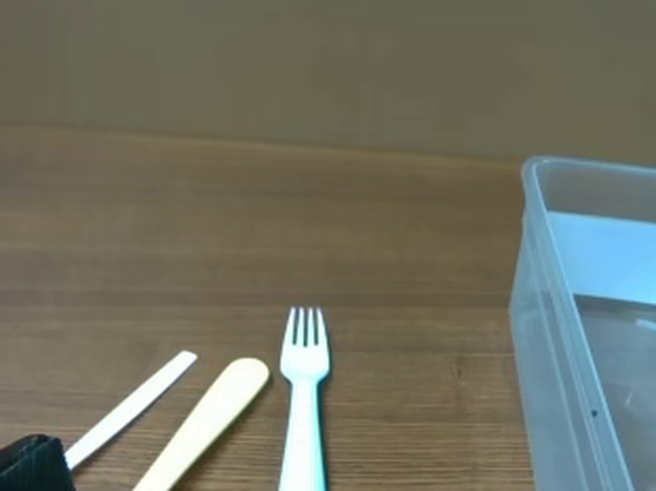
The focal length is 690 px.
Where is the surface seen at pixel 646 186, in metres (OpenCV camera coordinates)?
(0.186, -0.034, 0.381)

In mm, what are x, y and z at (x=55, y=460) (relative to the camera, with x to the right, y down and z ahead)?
(-37, 29, 98)

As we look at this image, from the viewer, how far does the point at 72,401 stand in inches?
13.50

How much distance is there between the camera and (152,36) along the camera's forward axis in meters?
0.571

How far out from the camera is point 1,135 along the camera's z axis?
590 mm

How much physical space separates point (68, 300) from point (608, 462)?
1.033 ft

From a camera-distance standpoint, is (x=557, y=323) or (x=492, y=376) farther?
(x=492, y=376)

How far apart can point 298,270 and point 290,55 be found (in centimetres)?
21.6

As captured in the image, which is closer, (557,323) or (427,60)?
(557,323)

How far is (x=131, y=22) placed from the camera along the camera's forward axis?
566mm

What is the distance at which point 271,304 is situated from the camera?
416 mm

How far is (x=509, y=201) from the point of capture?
55.2 centimetres

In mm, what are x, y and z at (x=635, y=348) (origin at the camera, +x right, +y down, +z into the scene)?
(185, 62, 395)

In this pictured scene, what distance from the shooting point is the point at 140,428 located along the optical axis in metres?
0.330

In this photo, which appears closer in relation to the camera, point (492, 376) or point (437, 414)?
point (437, 414)

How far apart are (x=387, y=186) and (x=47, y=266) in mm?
258

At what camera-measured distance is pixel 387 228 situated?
50.2 centimetres

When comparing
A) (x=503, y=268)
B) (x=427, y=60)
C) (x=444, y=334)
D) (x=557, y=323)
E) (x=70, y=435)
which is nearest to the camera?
(x=557, y=323)

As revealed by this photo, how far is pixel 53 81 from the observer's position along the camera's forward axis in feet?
1.953

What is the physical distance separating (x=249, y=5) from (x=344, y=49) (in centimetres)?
8.4

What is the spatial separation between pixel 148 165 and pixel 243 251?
150 millimetres

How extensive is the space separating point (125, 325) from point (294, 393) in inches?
4.25

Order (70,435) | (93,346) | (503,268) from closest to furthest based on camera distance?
(70,435) → (93,346) → (503,268)
